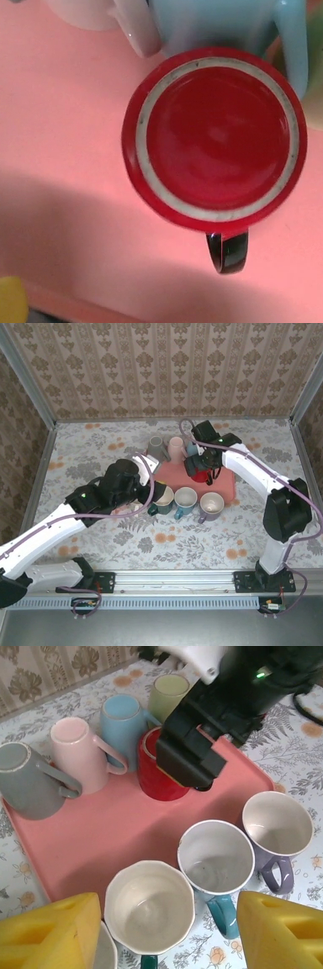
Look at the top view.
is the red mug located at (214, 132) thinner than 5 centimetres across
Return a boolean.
false
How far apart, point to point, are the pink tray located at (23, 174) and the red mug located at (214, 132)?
Taking depth into account, the pink tray located at (23, 174) and the red mug located at (214, 132) are 14.2 centimetres apart.
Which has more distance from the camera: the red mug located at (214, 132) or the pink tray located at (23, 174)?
Measured from the camera, the farther of the pink tray located at (23, 174) and the red mug located at (214, 132) is the pink tray.
